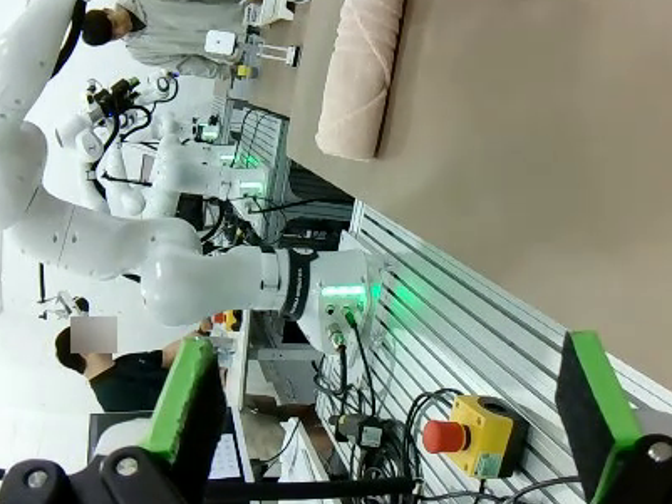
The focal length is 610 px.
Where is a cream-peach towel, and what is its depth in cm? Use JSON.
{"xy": [366, 66], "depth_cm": 68.9}
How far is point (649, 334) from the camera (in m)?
0.322
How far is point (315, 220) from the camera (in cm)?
209.1
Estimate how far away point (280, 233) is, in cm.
208.7
